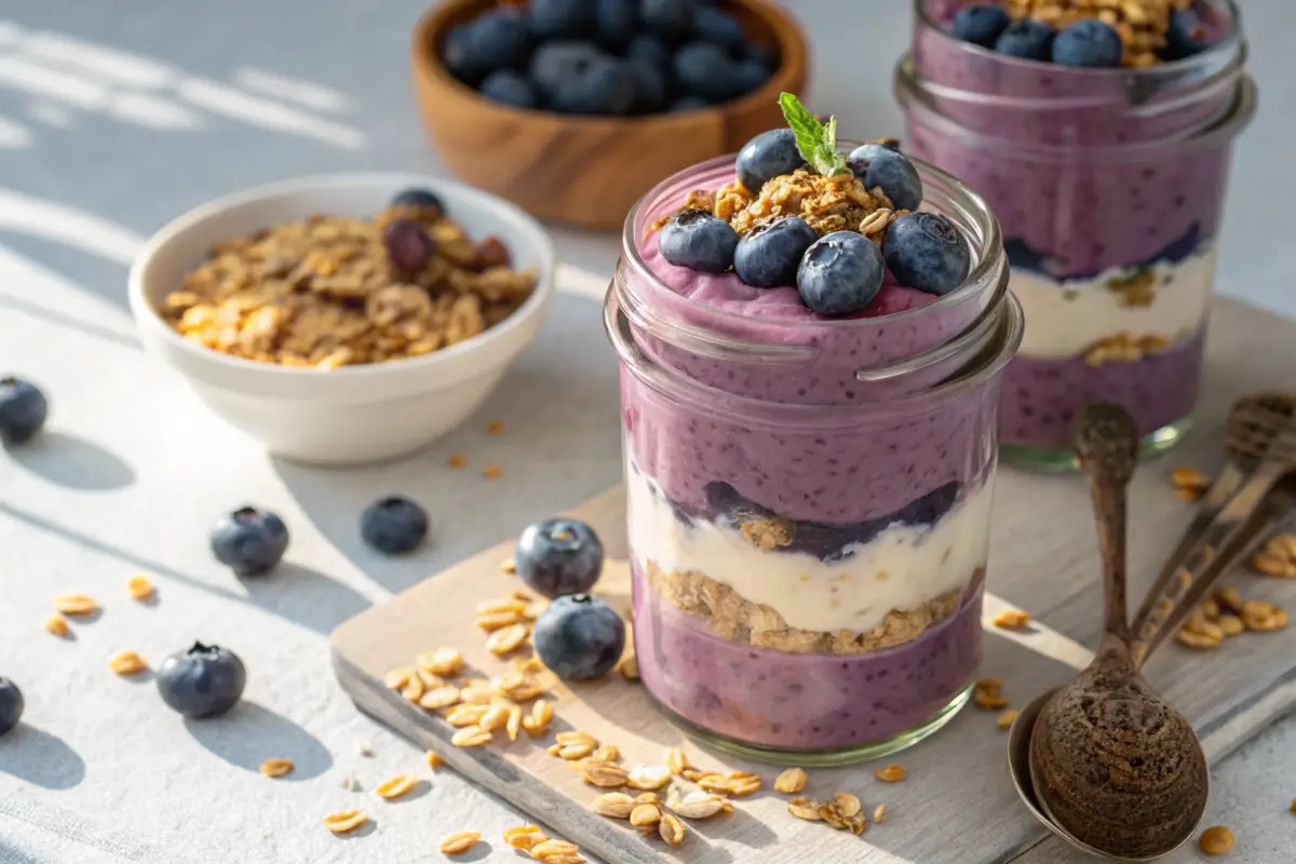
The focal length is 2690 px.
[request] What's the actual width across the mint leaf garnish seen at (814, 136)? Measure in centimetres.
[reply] 0.9 centimetres or so.
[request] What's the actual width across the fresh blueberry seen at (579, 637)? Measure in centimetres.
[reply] 1.8 centimetres or so.
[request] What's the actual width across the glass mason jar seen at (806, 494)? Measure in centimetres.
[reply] 6.8 centimetres or so.
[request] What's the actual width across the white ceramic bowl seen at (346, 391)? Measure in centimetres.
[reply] 9.6 centimetres or so.
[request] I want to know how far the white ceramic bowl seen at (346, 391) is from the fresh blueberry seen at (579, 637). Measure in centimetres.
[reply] ~9.9 centimetres
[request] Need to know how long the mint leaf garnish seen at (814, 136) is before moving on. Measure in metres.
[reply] Approximately 0.019 metres.
